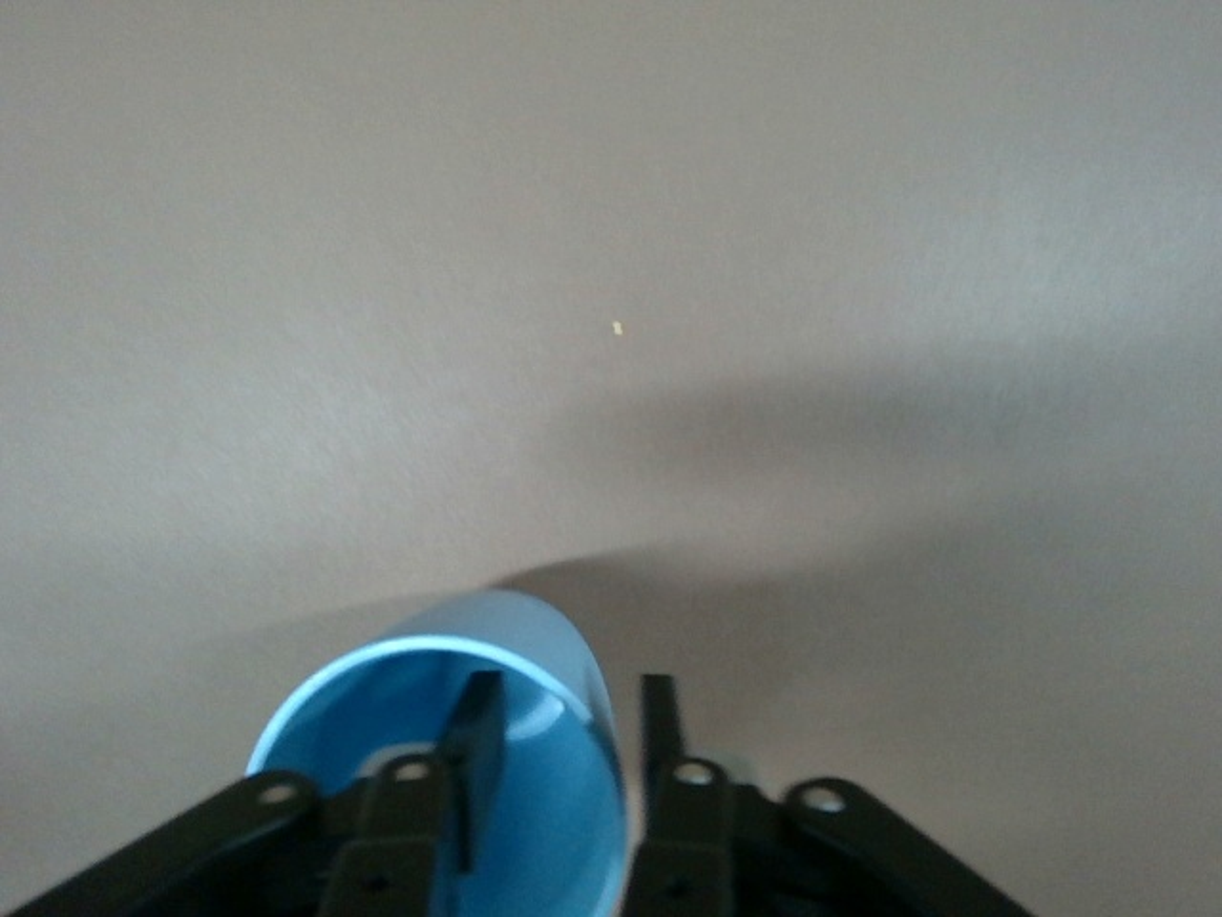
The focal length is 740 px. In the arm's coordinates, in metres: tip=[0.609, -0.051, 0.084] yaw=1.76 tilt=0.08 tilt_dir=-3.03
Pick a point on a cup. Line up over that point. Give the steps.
Cup: at (547, 661)
Where the gripper would land: (584, 659)
Gap right in the image ≈ -0.004 m
Gap up in the image ≈ 0.021 m
Image right, in the arm's axes = (cos(yaw), sin(yaw)) = (cos(1.76), sin(1.76)) = (-0.188, 0.982)
Image up, in the arm's axes = (-sin(yaw), cos(yaw)) = (-0.982, -0.188)
Move = gap right × image right + gap up × image up = -0.004 × (-0.188, 0.982) + 0.021 × (-0.982, -0.188) = (-0.020, -0.008) m
Goal = tip + move = (0.609, -0.051) + (-0.020, -0.008) = (0.589, -0.059) m
Distance to move = √((-0.020)² + (-0.008)²) = 0.022 m
Lined up before the move (within 0.02 m)? 0.022 ≥ 0.02, so no
